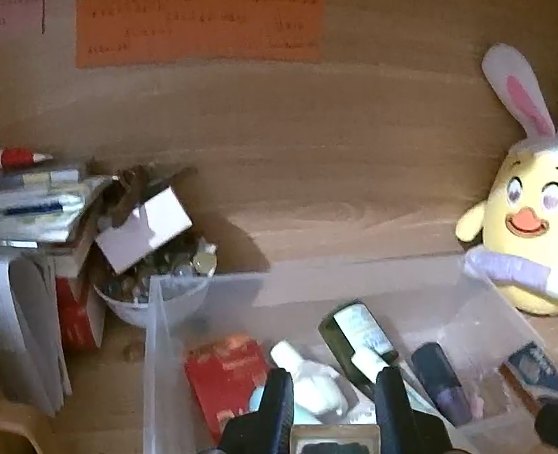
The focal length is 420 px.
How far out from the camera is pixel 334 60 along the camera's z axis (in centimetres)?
35.4

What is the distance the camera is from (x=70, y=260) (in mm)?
273

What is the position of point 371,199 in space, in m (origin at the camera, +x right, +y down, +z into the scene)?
(0.095, -0.029, 0.429)

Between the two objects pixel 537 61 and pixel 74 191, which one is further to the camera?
pixel 537 61

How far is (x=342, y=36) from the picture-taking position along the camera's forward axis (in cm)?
34.4

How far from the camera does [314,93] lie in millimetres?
365

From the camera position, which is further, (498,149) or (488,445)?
(498,149)

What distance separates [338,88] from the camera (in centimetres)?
36.7

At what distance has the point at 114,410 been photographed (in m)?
0.27

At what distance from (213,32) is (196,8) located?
0.03 metres

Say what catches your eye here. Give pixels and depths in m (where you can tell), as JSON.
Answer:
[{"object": "clear plastic bin", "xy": [228, 285]}, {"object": "small silver-rimmed metal case", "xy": [334, 452], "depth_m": 0.104}]

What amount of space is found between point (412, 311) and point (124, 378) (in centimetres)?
24.9

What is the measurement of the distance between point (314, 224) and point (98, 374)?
251 millimetres

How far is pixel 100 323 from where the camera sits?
326 mm

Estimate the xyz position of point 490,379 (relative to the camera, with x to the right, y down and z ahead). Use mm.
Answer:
(157, 113, 272)

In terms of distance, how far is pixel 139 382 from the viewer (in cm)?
29.9

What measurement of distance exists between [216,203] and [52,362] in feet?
0.68

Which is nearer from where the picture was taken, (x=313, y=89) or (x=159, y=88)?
(x=159, y=88)
